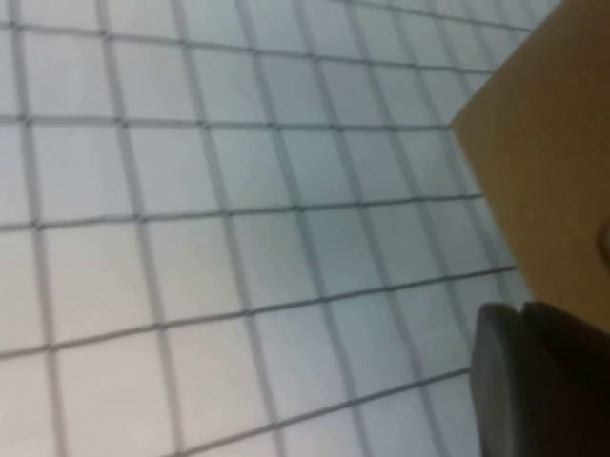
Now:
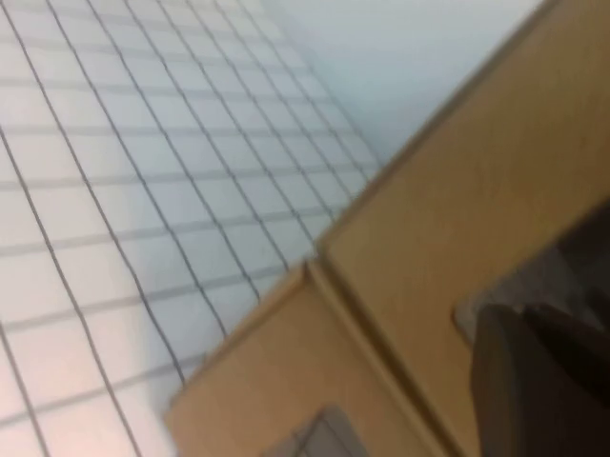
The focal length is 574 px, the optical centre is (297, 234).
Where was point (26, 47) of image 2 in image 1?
out of view
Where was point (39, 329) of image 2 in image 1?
[398, 136]
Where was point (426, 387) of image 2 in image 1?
out of view
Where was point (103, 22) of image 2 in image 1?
out of view
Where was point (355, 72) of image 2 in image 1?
out of view
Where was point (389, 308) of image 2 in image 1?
out of view
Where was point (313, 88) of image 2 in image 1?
out of view
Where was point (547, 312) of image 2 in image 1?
on the gripper
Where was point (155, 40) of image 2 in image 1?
out of view
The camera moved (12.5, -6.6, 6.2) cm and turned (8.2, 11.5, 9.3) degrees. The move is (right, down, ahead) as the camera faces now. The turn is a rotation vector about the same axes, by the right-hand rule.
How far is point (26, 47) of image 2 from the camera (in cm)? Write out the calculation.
Match in image 1: out of view, so can't triangulate
Estimated depth ≈ 47.2 cm
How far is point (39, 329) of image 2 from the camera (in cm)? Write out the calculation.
Match in image 1: (398, 136)
Lens distortion: small
Corrected for the turn = (398, 136) rotated by (-8.2, -11.5, -9.3) degrees = (271, 214)
Parallax in x = 271 − 39 = 232 px
Pixels from centre = 271 − 297 = -26 px
Depth = (focal length × move right − pixels from centre × move ahead) ÷ parallax = (574 × 12.5 − (-26) × 6.2) ÷ 232 = (7175 − (-161.2)) ÷ 232 = 7336.2 ÷ 232 = 31.6 cm
